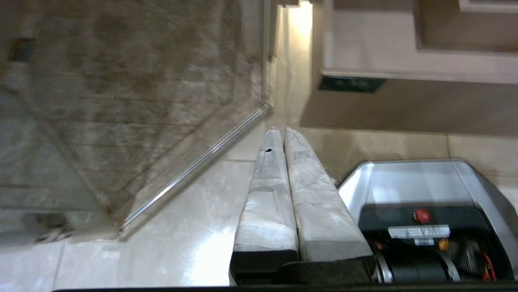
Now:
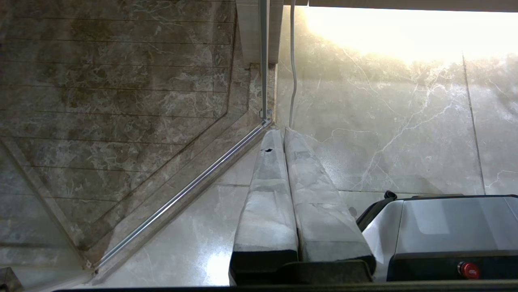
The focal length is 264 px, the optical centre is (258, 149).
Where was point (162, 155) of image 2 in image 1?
[176, 134]
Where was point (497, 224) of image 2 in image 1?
[447, 182]
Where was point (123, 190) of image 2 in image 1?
[142, 164]
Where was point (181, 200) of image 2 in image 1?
[193, 172]
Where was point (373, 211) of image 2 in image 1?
[350, 172]
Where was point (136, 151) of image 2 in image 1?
[154, 131]
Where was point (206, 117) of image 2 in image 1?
[214, 102]
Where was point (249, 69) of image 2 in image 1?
[251, 62]
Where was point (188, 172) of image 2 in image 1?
[198, 149]
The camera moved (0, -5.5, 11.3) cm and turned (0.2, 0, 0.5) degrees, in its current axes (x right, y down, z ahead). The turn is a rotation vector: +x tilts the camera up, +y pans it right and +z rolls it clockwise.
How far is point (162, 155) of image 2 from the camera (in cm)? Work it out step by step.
Same point in image 1: (176, 134)
Lens distortion: small
Corrected for the turn = (176, 134) rotated by (-0.2, 0, -0.5) degrees = (176, 136)
Parallax in y = 136 - 155 = -19 px
Pixels from centre = 136 - 149 = -13 px
Depth = (focal length × move down - pixels from centre × move ahead) / parallax = (264 × (-5.5) - (-13) × 11.3) / (-19) = (-1452 - (-146.9)) / (-19) = -1305.1 / (-19) = 68.7 cm
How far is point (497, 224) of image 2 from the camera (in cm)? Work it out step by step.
Same point in image 1: (447, 182)
Lens distortion: small
Corrected for the turn = (447, 182) rotated by (-0.2, 0, -0.5) degrees = (447, 181)
Parallax in x = 447 - 497 = -50 px
Pixels from centre = 447 - 258 = 189 px
Depth = (focal length × move right - pixels from centre × move ahead) / parallax = (264 × 0 - 189 × 11.3) / (-50) = (0 - 2135.7) / (-50) = -2135.7 / (-50) = 42.7 cm
